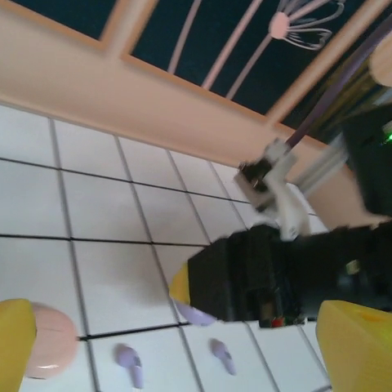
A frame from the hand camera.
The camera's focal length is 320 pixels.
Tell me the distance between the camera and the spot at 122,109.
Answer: 19.7in
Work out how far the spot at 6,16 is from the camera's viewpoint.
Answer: 13.7in
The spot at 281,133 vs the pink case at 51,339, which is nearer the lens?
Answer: the pink case at 51,339
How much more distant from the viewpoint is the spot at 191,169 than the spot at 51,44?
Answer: 6.8in
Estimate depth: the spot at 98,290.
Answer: 11.8in
